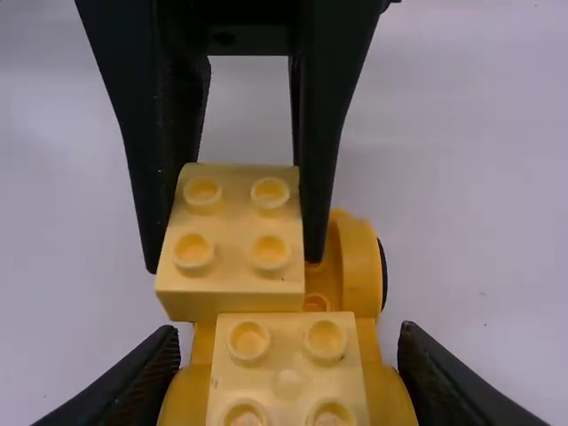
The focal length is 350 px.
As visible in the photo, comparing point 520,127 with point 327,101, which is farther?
point 520,127

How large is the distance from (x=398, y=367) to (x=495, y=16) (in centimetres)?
32.3

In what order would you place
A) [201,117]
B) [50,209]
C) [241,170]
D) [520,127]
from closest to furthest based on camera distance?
[241,170] → [201,117] → [50,209] → [520,127]

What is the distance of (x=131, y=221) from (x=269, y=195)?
8.3 cm

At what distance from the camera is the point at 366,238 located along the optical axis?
10.0 cm

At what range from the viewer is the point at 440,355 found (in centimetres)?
7.3

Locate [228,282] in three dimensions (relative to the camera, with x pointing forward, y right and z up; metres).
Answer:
(0.074, -0.012, -0.014)

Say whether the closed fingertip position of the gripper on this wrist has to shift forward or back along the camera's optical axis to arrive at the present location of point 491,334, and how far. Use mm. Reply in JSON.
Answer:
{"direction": "forward", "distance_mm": 20}

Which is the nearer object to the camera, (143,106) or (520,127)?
(143,106)

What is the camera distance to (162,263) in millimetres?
77

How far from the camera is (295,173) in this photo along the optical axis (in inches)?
3.66

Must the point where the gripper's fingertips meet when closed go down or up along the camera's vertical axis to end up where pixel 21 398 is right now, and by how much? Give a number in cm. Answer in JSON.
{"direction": "down", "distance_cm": 1.9}

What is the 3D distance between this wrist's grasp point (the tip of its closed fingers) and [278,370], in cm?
2.6

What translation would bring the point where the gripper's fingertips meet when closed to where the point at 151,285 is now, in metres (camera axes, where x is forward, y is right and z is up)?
(0.031, -0.049, 0.010)

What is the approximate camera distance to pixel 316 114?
76mm

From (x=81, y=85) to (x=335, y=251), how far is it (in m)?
0.201

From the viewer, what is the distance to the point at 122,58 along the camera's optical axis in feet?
0.229

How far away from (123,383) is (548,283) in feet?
0.465

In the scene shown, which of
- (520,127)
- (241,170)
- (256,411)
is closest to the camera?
(256,411)

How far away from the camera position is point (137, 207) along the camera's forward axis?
0.269 feet

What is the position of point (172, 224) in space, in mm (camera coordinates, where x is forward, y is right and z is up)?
(82, -27, -2)

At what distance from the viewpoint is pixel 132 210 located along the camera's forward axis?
14.9 cm

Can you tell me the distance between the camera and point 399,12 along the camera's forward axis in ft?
0.931

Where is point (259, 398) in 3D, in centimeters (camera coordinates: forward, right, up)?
(6.6, -0.5, -3.4)

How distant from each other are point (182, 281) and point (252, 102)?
0.150 metres

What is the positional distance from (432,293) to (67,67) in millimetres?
254
